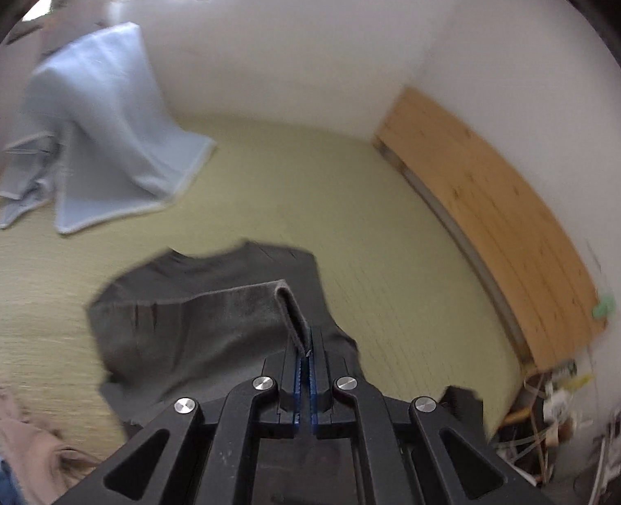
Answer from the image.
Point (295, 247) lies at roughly 61.4 cm from the camera.
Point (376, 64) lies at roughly 97.7 cm from the camera.
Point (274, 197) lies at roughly 70.5 cm from the camera.
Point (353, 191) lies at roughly 89.0 cm from the camera.
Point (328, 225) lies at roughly 71.0 cm from the camera.
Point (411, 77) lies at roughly 107.1 cm from the camera.
